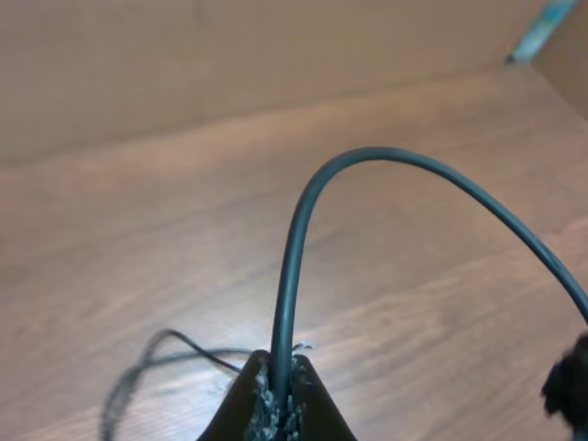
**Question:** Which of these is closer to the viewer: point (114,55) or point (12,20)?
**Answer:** point (12,20)

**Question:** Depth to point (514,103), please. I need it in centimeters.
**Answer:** 85.6 centimetres

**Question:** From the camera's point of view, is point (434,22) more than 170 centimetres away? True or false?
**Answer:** false

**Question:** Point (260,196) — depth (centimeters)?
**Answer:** 63.7 centimetres

